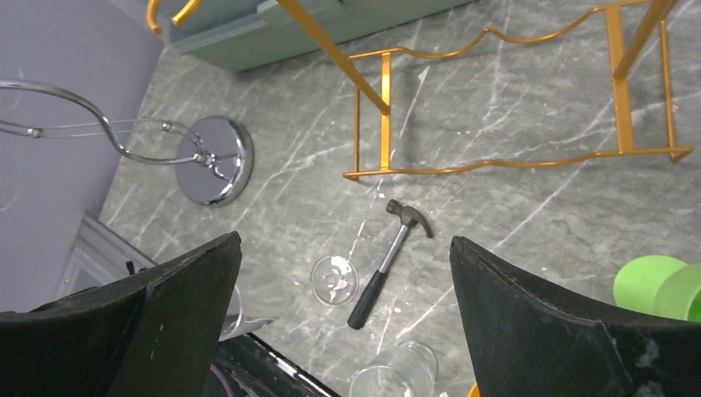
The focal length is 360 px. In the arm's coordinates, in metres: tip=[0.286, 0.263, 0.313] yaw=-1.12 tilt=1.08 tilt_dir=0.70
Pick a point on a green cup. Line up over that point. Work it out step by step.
Green cup: at (646, 272)
Spot straight below the gripper: (459, 249)
Offset right in the picture ≈ 0.177 m
Offset up in the picture ≈ -0.023 m
Picture right, in the arm's axes = (cos(yaw), sin(yaw)) = (cos(-1.12), sin(-1.12)) = (0.436, -0.900)
Picture up, in the arm's axes = (-sin(yaw), cos(yaw)) = (0.900, 0.436)
Move = offset right × picture right + offset up × picture up = 0.177 × (0.436, -0.900) + (-0.023) × (0.900, 0.436) = (0.056, -0.169) m
Goal = tip + move = (0.286, 0.263) + (0.056, -0.169) = (0.342, 0.094) m
Distance to move = √(0.056² + (-0.169)²) = 0.178 m
Lined up already (within 0.02 m)? 0.178 ≥ 0.02, so no
